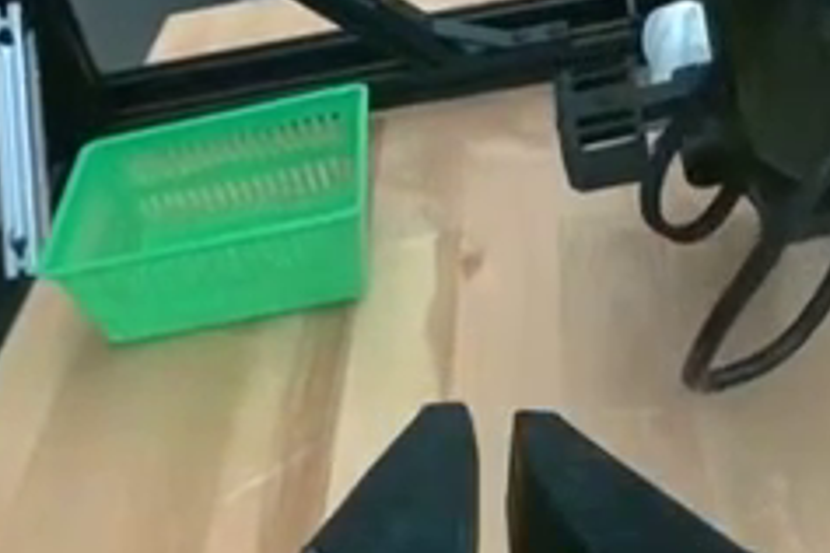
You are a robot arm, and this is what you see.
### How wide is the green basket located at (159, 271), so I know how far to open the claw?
15.9 cm

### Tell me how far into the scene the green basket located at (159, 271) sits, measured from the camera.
50.7 cm

